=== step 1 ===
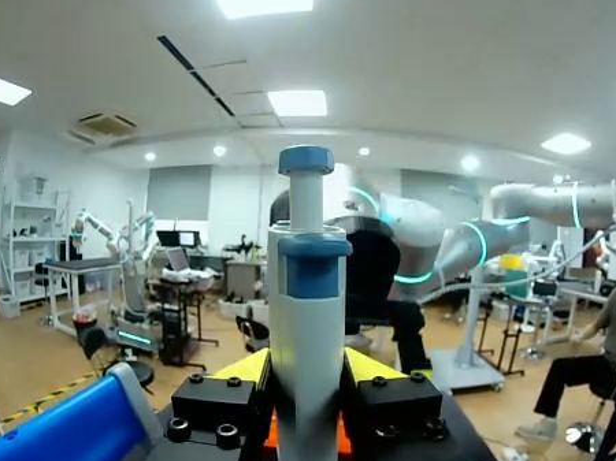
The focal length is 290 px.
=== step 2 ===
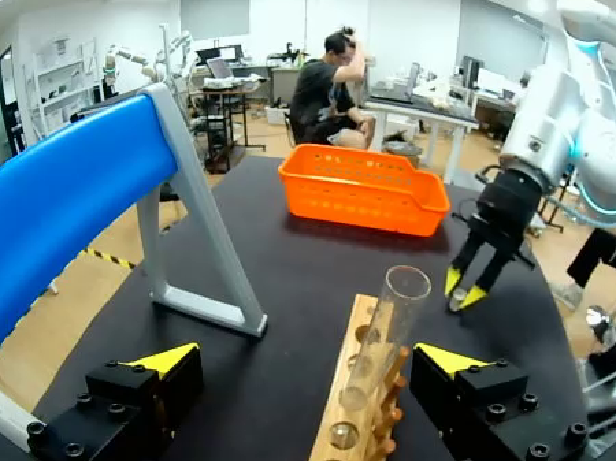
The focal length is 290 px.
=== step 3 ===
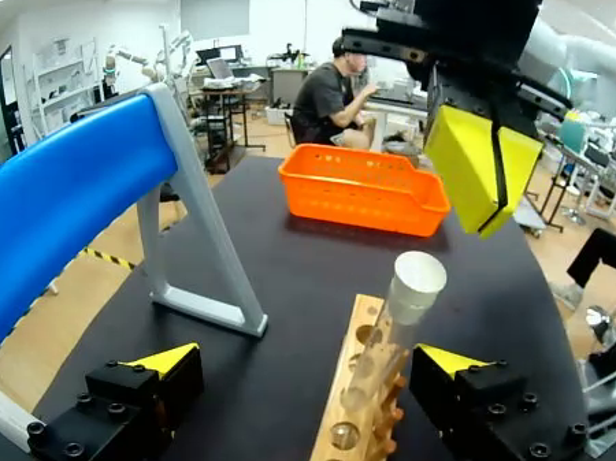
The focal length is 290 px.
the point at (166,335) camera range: 0.31 meters
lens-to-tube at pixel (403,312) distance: 0.11 meters
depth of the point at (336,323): 0.34 meters
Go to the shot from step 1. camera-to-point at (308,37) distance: 1.85 meters
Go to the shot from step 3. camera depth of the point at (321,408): 0.25 meters
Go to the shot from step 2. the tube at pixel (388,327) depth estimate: 0.12 meters
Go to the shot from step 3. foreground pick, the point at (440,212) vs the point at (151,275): the point at (151,275)
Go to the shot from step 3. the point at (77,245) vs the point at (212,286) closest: the point at (77,245)
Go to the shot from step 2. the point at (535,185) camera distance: 0.27 meters
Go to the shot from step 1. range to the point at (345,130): 3.69 meters
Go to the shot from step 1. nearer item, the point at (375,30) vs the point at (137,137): the point at (375,30)
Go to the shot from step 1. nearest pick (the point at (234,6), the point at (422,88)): the point at (234,6)
